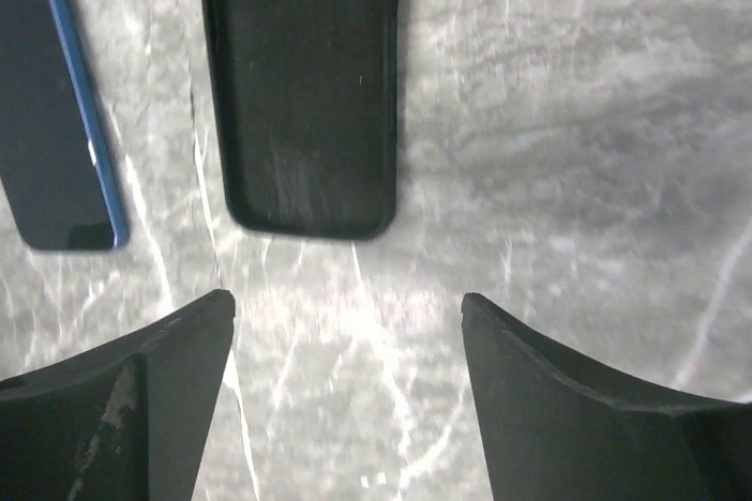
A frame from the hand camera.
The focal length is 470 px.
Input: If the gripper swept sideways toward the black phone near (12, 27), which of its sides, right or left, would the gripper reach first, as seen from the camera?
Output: right
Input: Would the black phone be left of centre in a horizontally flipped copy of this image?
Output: no
